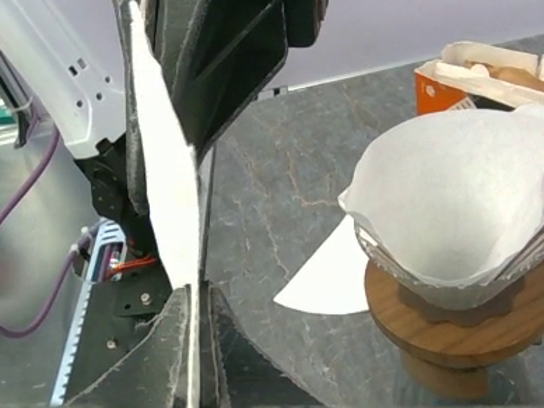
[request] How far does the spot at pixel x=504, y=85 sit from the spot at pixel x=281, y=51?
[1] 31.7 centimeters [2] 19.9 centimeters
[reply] [1]
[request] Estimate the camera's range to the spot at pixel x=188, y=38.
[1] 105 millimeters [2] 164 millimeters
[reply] [2]
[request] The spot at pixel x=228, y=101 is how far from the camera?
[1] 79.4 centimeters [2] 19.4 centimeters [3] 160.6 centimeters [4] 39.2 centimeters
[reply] [2]
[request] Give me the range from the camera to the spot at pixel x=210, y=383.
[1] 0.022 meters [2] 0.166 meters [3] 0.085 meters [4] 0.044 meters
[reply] [3]
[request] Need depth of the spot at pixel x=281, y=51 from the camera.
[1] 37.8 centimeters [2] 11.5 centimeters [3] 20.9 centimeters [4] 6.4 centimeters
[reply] [3]
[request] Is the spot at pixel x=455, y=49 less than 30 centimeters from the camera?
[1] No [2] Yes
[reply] [1]
